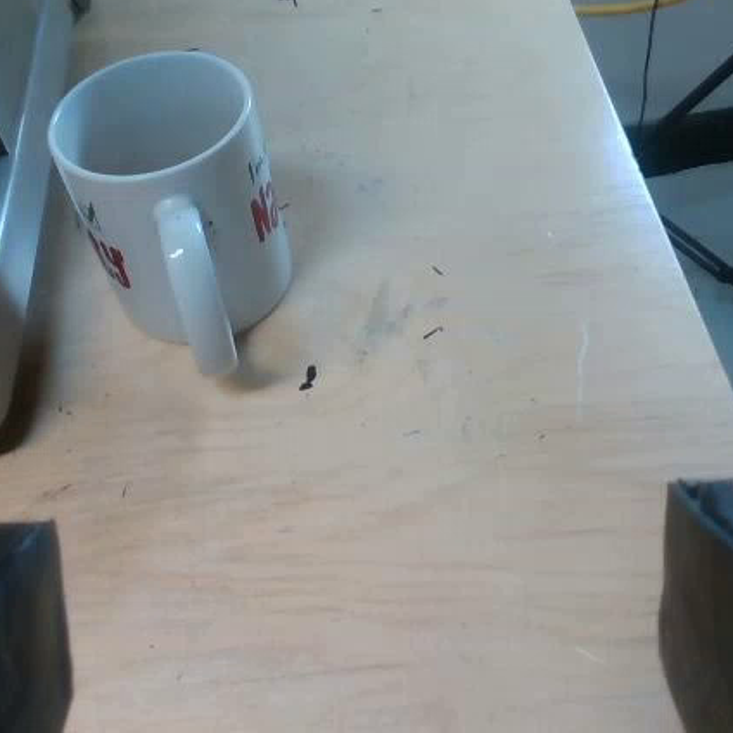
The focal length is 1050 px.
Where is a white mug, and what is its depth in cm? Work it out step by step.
Location: (159, 152)
Edge pixels: (126, 61), (241, 329)
Apparent size = sqrt((241 - 126)^2 + (329 - 61)^2) = 292 px
Actual size: about 12.2 cm
Depth = focal length * actual size / apparent size = 1050 * 12.2 / 292 = 43.9 cm
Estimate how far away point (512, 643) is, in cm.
35.2
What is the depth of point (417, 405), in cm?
42.3
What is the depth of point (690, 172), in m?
1.583
